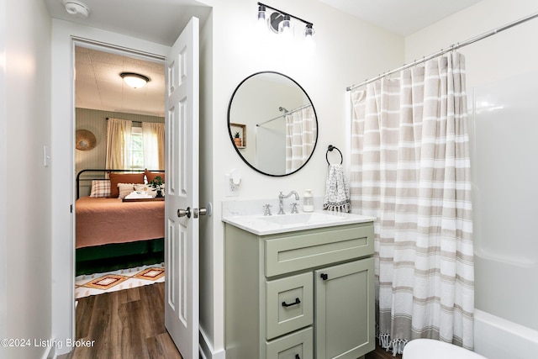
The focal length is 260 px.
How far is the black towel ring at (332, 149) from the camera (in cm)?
210.4
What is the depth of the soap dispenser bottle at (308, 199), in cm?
187.9
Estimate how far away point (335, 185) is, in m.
2.00
